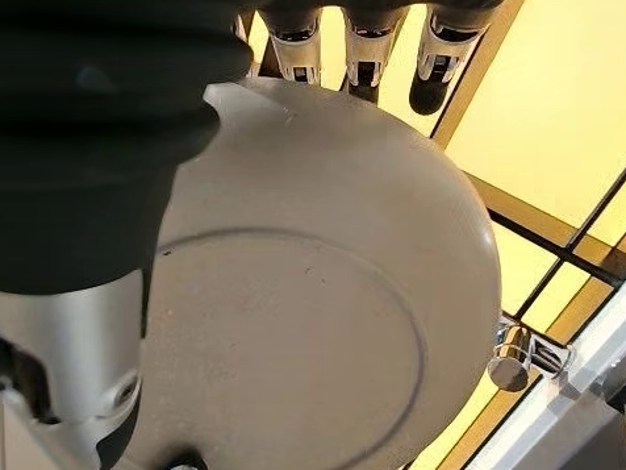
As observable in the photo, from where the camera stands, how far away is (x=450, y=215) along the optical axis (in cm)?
14.2

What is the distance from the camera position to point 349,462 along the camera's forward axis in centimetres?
20.0

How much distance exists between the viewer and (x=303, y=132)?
0.126 m

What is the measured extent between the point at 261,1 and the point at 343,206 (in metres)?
0.081

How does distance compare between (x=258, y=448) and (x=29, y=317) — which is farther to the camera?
(x=258, y=448)

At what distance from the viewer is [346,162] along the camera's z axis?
0.130 m

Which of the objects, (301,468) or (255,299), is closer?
(255,299)

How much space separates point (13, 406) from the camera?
76 mm

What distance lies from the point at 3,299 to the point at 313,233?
91mm

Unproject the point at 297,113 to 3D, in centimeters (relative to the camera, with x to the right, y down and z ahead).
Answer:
(-0.5, -3.7, 12.6)

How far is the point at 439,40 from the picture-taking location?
0.130 meters

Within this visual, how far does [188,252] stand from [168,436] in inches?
3.76

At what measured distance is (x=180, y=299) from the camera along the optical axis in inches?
5.86

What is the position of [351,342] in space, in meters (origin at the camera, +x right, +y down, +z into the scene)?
(0.015, 0.043, 0.164)

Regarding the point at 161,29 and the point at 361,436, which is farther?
the point at 361,436

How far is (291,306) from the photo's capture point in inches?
6.06

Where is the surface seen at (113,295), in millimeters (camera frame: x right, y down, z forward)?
(-34, 10, 70)

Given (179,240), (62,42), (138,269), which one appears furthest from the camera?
(179,240)

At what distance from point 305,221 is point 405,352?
0.072 m

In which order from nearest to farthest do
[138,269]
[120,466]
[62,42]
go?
[62,42], [138,269], [120,466]

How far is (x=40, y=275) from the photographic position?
0.061m

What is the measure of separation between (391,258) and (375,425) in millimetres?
89

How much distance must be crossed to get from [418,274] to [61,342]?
0.114 m
